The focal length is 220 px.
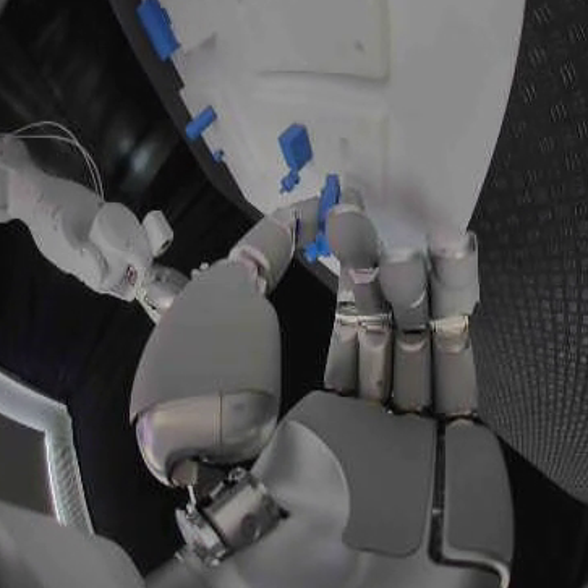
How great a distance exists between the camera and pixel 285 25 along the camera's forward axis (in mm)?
79

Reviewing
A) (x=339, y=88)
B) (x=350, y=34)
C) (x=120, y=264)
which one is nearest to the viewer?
(x=350, y=34)

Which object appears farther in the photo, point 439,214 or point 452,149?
point 439,214

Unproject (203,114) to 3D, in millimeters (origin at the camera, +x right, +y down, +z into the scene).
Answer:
(-105, -155, 202)

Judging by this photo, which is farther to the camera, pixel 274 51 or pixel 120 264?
pixel 120 264

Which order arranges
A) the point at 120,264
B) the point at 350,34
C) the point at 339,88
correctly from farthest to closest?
the point at 120,264 > the point at 339,88 > the point at 350,34

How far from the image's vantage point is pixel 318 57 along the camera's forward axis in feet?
0.268

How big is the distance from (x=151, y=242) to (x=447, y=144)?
13.43 inches

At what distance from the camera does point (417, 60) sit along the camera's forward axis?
0.187 feet

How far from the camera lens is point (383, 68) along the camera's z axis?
6.5 centimetres

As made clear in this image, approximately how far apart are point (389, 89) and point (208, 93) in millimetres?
209

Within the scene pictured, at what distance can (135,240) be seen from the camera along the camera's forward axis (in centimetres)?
25.5

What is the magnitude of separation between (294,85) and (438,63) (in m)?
0.091

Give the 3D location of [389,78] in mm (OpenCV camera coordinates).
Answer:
(40, -75, 71)

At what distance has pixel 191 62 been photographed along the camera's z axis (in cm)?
18.6

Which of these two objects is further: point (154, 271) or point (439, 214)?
point (154, 271)

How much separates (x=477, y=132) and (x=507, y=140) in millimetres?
14

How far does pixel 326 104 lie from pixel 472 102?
7.5 centimetres

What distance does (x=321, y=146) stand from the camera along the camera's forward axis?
130mm

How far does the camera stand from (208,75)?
181 millimetres

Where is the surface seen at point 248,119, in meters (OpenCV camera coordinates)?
(-0.047, -0.134, 0.186)

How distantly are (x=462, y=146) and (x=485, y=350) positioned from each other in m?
0.153

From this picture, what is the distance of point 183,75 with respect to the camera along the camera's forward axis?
0.752 ft
